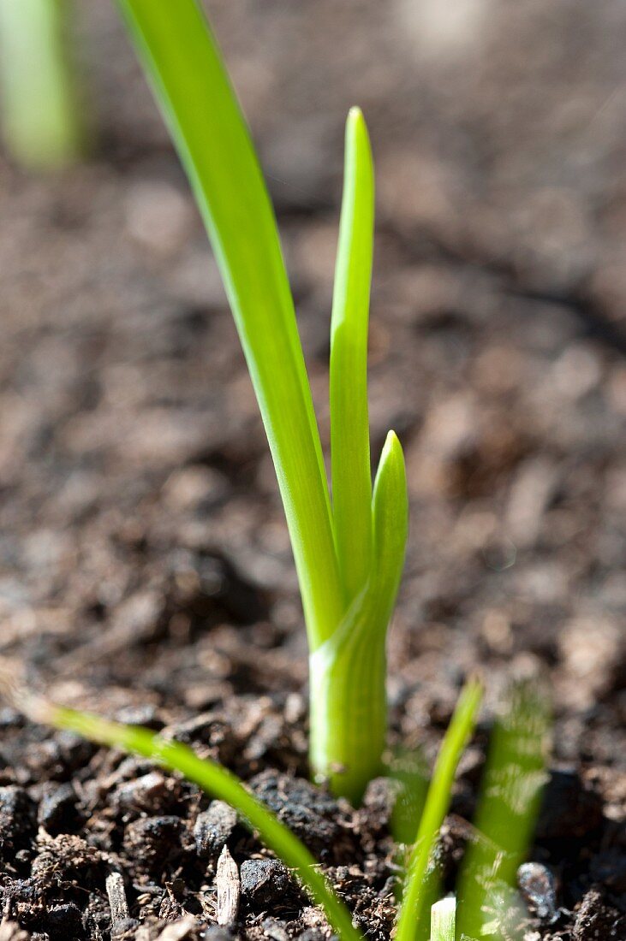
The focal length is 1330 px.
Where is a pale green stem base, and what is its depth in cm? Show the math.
Pixel: (348, 713)
Opposite edges: (347, 797), (350, 631)
Size in pixels = sqrt((350 - 347)^2 + (797 - 631)^2) = 166 px
Real size ≈ 1.8 cm
Depth = focal length * real size / size in pixels = 1330 * 1.8 / 166 = 14.4 cm
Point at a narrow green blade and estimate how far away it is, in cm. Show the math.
Pixel: (353, 360)
Opposite edges: (349, 598), (357, 109)
Size in pixels = sqrt((357 - 349)^2 + (598 - 109)^2) = 489 px
Real size ≈ 4.7 cm
Depth = focal length * real size / size in pixels = 1330 * 4.7 / 489 = 12.8 cm
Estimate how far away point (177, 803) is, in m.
0.14
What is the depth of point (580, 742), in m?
0.17
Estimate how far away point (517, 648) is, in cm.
18.7
